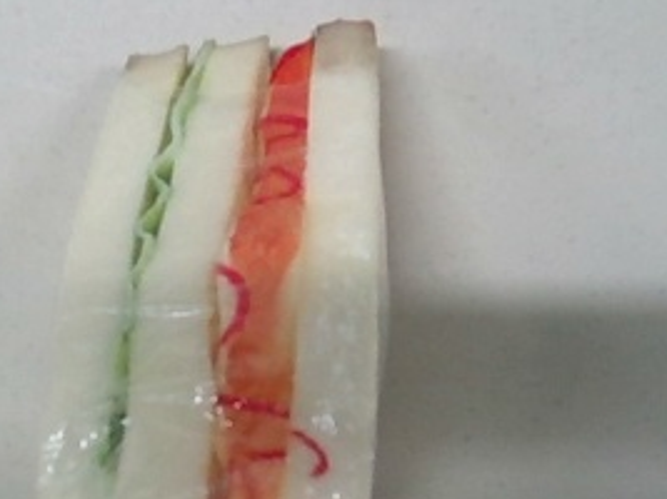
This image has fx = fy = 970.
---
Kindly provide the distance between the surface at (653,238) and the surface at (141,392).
~0.11 m
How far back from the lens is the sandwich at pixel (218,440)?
~0.13 m
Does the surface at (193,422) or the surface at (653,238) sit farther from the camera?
the surface at (653,238)
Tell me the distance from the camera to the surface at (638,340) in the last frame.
~0.20 m
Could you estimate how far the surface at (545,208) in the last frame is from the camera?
~0.20 m
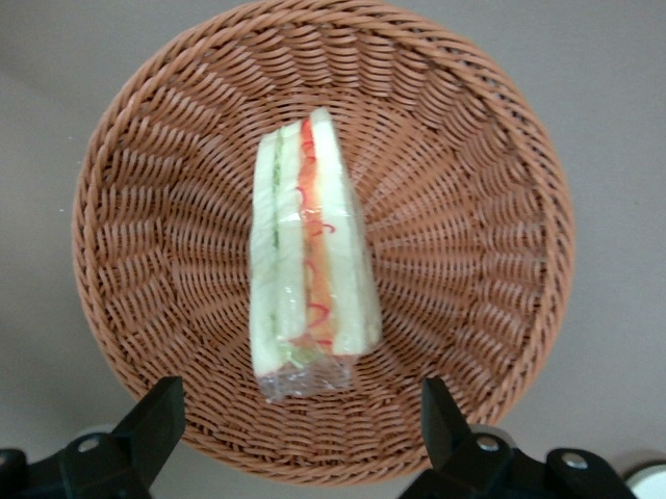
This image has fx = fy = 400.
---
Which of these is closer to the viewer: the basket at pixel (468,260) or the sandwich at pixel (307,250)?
the sandwich
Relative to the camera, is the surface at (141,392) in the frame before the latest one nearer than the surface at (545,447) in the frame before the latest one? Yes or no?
yes
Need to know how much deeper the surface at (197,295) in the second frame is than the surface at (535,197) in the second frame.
~0.07 m
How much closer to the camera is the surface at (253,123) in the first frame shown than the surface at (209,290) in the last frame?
0.12 m
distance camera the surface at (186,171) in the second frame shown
~0.27 m
